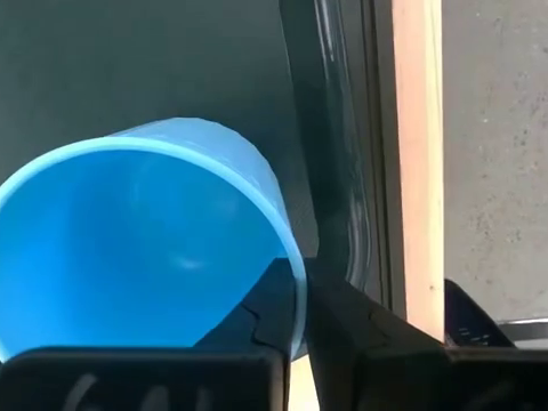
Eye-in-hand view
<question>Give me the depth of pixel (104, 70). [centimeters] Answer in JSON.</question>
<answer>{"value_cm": 16.6}</answer>
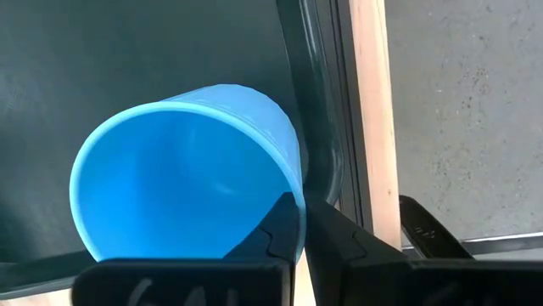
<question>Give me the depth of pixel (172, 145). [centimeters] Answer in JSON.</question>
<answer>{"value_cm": 15.2}</answer>
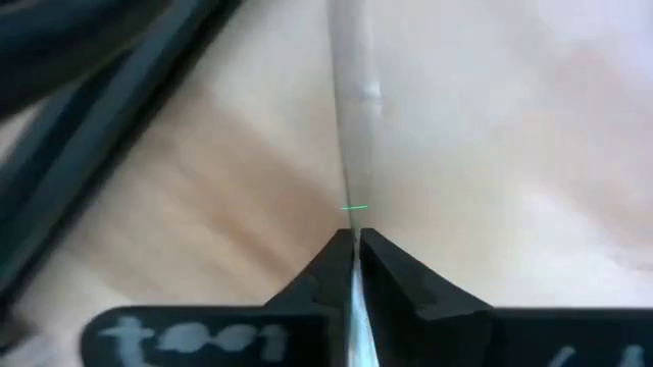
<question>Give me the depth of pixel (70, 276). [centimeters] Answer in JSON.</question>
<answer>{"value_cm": 12.6}</answer>
